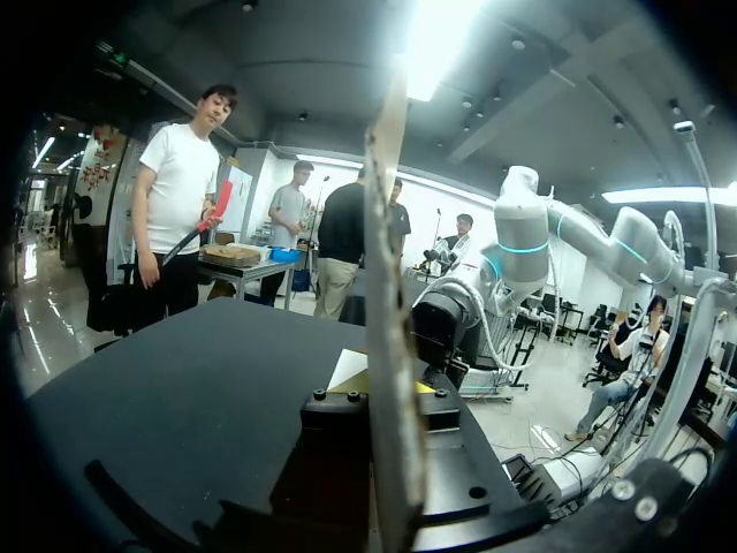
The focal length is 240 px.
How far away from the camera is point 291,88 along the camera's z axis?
2.618m

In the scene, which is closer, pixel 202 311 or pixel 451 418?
pixel 451 418

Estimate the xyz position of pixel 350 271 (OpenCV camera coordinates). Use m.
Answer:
(-0.207, -0.097, 1.740)

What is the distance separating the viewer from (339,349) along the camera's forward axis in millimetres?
555

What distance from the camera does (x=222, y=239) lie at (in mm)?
1676

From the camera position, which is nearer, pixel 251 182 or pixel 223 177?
pixel 223 177

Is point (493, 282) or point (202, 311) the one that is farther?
point (202, 311)

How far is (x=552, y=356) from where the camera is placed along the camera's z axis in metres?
2.986

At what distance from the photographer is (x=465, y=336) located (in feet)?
4.174

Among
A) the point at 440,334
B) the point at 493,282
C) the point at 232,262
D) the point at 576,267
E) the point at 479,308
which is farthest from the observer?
the point at 576,267

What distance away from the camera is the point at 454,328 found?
32.6 cm

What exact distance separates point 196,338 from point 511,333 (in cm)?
218.8

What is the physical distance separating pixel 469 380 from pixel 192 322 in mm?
1685

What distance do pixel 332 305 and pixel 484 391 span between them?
1.345 meters

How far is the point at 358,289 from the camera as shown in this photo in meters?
1.332

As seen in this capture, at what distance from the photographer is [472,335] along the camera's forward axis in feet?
4.126

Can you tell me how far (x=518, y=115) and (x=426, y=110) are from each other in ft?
4.862

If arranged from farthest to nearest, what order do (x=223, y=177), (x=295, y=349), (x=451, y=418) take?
(x=223, y=177), (x=295, y=349), (x=451, y=418)

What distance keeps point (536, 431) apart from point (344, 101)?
4698 millimetres

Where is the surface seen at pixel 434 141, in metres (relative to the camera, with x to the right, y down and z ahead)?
(1.032, -2.686, 3.889)

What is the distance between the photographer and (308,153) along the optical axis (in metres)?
4.050

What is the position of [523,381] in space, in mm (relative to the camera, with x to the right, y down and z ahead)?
(1522, 1029, 2095)

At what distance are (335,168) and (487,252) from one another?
14.710 feet
